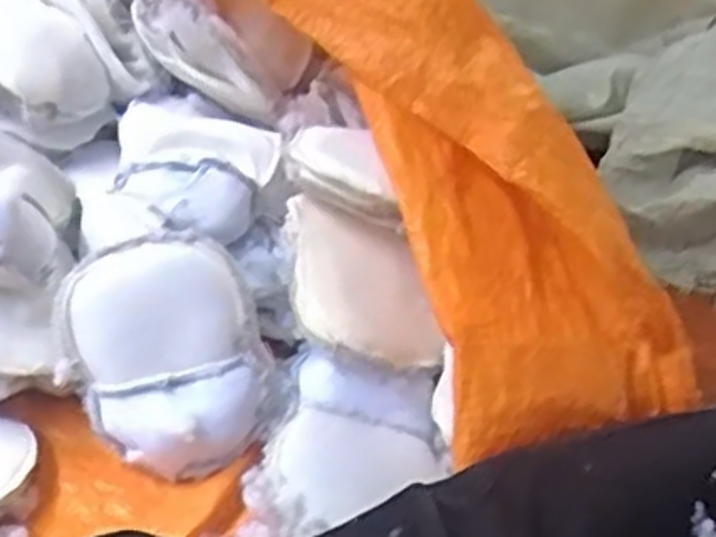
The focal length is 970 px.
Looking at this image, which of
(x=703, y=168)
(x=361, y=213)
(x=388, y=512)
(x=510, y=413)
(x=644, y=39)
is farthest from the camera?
(x=644, y=39)

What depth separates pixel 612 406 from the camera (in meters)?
0.761

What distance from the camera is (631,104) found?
1207mm

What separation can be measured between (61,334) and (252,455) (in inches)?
6.92

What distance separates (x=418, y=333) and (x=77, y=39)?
456mm

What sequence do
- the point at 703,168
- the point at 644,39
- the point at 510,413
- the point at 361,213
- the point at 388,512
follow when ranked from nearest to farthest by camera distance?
the point at 388,512
the point at 510,413
the point at 361,213
the point at 703,168
the point at 644,39

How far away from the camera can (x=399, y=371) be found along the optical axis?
77.0cm

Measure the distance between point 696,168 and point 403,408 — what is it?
1.534 ft

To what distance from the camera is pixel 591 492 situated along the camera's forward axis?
624 mm

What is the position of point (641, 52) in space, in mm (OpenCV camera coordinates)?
(376, -286, 1311)

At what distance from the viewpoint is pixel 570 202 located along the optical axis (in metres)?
0.771

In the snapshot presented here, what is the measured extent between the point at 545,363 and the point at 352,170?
0.217 m

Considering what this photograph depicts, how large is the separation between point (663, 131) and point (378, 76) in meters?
0.395

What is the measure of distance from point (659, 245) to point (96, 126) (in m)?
0.615

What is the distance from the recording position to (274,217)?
87.2 centimetres

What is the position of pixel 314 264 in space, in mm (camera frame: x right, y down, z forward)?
(-36, -3, 799)

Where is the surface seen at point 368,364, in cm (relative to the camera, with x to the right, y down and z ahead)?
(0.8, 7.6, 76.5)

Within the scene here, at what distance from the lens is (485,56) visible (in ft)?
2.778

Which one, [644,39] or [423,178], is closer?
[423,178]

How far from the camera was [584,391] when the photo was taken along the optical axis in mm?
759

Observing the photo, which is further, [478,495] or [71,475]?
[71,475]

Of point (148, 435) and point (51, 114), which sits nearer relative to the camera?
point (148, 435)

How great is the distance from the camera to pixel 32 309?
0.764 meters
